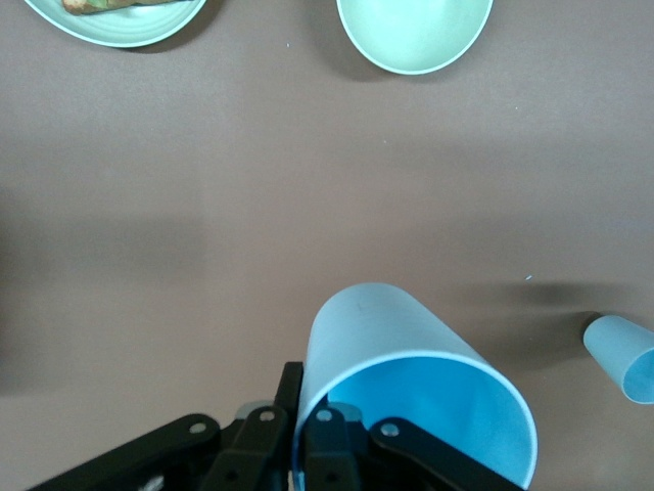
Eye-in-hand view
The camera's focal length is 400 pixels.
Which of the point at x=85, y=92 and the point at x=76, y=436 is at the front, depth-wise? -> the point at x=85, y=92
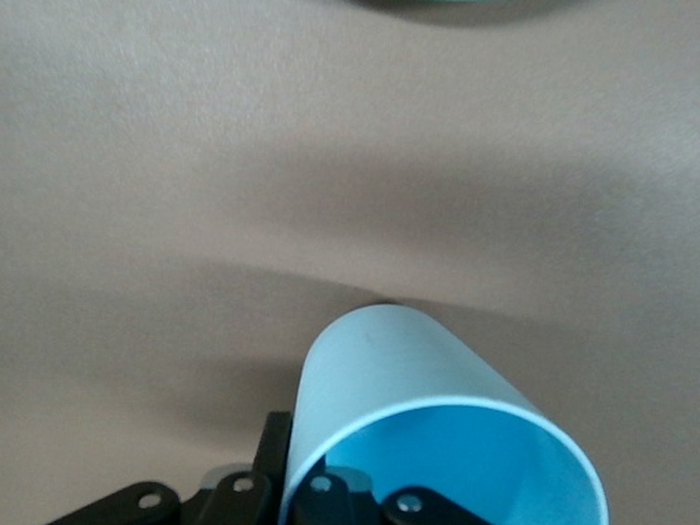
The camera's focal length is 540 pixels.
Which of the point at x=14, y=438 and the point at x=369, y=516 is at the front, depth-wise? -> the point at x=369, y=516
